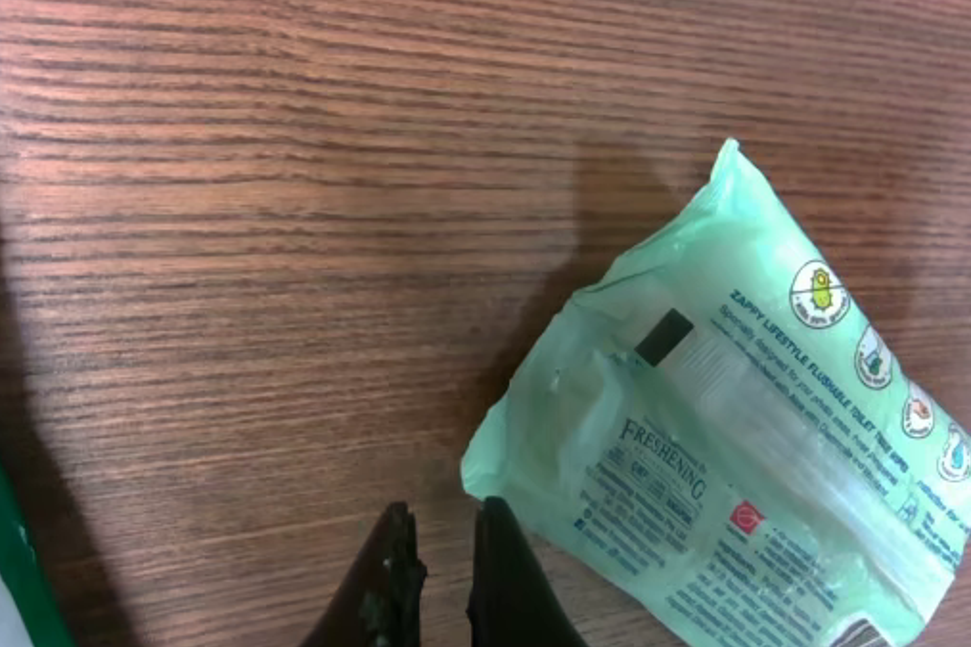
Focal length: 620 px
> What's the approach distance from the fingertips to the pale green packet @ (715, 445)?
Approximately 2.2 centimetres.
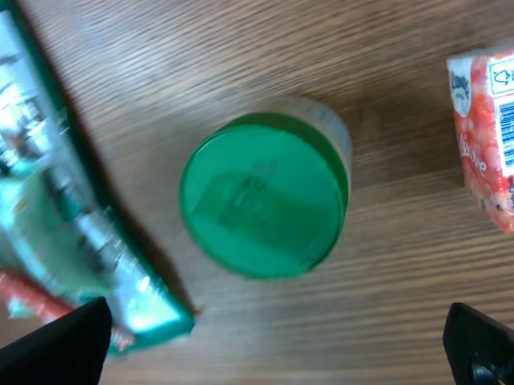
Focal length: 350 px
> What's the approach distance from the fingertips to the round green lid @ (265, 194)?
Approximately 4.6 centimetres.
